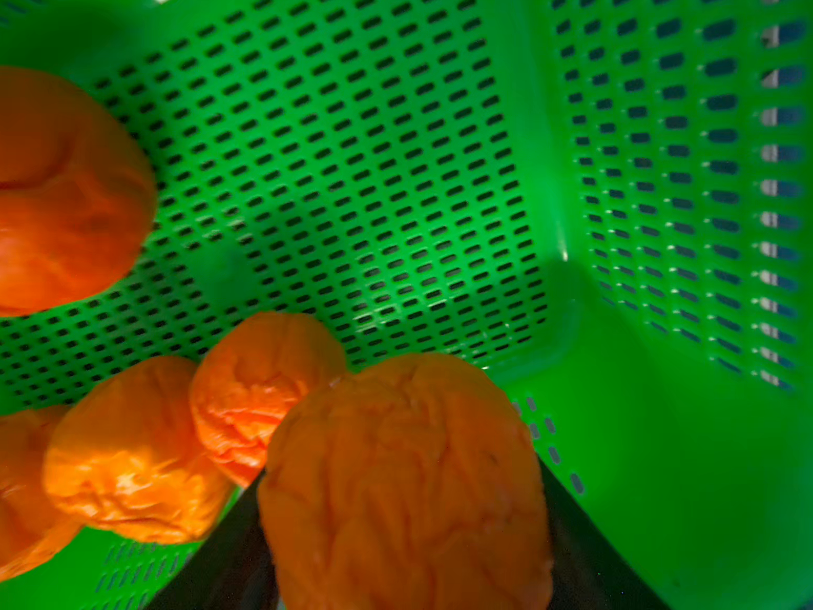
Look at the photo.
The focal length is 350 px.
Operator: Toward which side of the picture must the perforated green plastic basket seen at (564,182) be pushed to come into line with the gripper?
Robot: Left.
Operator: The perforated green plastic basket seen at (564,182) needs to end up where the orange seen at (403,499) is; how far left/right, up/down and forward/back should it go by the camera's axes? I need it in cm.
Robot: 6.9 cm left; 7.4 cm down; 8.4 cm back.
